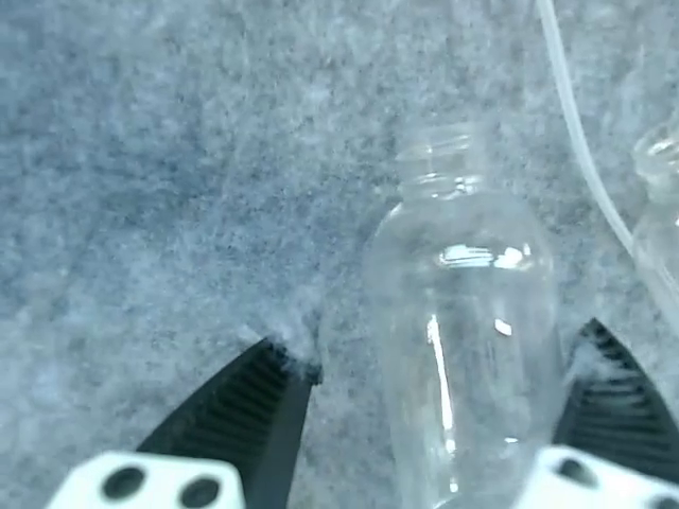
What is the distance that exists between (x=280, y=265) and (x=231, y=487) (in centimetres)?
5.9

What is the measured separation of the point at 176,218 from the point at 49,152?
3.1cm

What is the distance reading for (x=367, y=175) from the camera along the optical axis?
12.0 cm

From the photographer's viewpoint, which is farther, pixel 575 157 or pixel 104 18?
pixel 575 157

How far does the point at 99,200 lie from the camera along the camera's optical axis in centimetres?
11.3

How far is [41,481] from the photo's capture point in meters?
0.124

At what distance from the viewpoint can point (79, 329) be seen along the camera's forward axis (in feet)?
0.387

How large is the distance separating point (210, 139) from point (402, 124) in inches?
1.84

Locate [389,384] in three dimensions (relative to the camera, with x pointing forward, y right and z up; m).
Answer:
(0.132, 0.014, -0.036)

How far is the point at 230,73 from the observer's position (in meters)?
0.111

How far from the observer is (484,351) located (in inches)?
5.10

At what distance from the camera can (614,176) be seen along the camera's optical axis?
12.8 cm

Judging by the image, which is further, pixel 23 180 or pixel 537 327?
pixel 537 327

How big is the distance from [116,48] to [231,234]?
4.9 cm

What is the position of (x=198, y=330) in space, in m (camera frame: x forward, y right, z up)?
(0.122, -0.036, -0.019)

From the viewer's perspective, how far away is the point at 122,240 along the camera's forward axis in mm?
116

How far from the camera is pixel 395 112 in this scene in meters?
0.118

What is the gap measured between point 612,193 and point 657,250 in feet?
0.073

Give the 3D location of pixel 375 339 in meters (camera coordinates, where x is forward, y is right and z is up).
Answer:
(0.129, 0.010, -0.023)

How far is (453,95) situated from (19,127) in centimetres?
10.1
